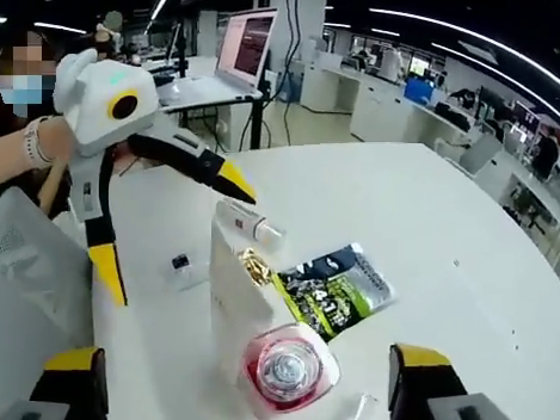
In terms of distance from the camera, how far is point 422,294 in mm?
336

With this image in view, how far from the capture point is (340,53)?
14.478 feet

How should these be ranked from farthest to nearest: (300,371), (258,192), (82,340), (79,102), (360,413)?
(258,192) > (82,340) > (360,413) > (79,102) > (300,371)

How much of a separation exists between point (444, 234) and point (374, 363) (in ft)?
1.187

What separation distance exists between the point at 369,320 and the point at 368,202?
0.277m

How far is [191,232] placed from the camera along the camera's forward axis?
0.375m

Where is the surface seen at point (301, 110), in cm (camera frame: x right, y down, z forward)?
(35.0, -150.3, 359.9)

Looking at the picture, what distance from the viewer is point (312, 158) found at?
0.633 metres

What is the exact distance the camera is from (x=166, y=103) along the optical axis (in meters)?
0.534

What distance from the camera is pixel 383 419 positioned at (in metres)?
0.188

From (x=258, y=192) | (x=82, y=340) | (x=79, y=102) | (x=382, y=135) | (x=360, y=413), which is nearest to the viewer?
(x=79, y=102)

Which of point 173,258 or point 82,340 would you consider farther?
point 173,258

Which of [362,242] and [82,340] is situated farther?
[362,242]

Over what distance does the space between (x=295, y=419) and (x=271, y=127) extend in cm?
289.1

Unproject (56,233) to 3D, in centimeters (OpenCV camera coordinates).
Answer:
(-30.5, 2.2, 24.7)

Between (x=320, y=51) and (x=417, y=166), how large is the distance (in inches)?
125.10

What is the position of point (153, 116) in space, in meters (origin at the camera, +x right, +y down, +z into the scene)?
(-0.107, -0.086, 0.192)

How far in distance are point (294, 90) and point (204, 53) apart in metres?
2.080

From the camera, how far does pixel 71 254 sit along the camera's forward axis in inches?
10.42

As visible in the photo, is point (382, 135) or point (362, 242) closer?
point (362, 242)

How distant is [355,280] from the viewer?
1.104 feet

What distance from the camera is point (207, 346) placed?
239mm

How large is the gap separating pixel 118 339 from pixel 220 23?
17.787 feet
